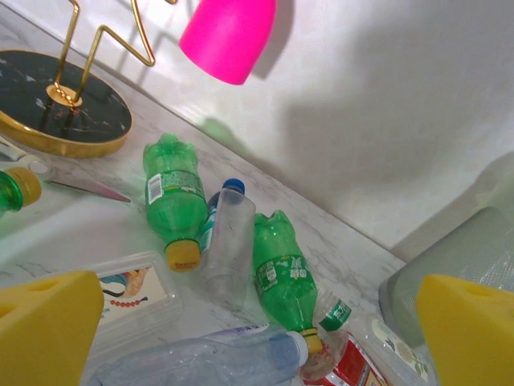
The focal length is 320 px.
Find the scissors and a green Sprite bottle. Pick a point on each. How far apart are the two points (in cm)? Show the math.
Scissors: pixel (68, 181), depth ≈ 30.0 cm
Green Sprite bottle: pixel (20, 186), depth ≈ 22.4 cm
Offset in the image plane ≈ 1.2 cm
Depth offset = 30.0 − 22.4 = 7.6 cm
Distance = √(offset in the image plane² + depth offset²) = √(1.2² + 7.6²) = 7.7 cm
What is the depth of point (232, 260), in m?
0.293
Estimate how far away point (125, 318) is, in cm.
19.5
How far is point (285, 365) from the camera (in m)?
0.259
